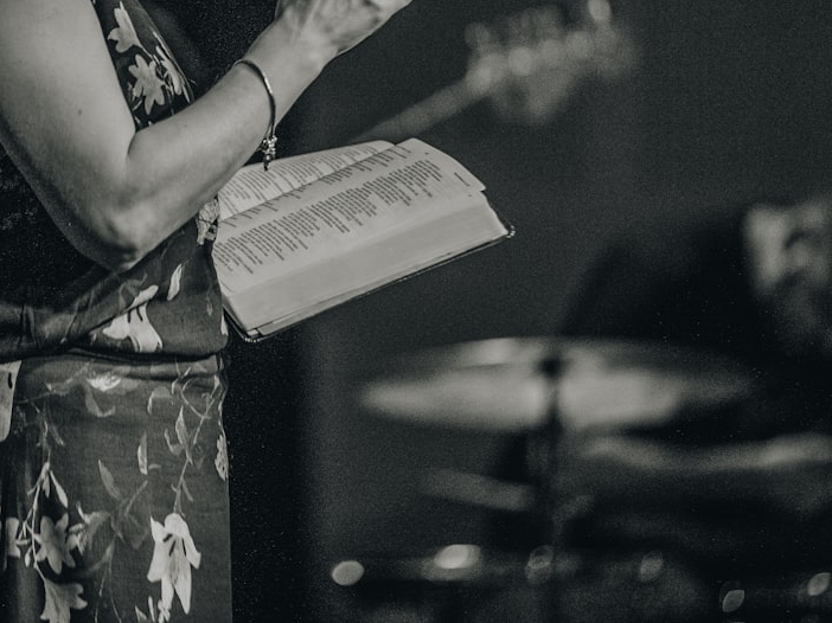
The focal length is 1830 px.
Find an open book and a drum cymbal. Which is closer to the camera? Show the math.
Open book: pixel (343, 229), depth ≈ 128.3 cm
Drum cymbal: pixel (552, 365), depth ≈ 203.6 cm
Comparison: 128.3 < 203.6
Answer: open book
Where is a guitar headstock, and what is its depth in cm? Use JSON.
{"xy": [544, 57], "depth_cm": 214.5}
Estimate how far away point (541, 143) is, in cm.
218.0
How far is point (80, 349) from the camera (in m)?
1.087
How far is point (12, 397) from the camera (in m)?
1.081
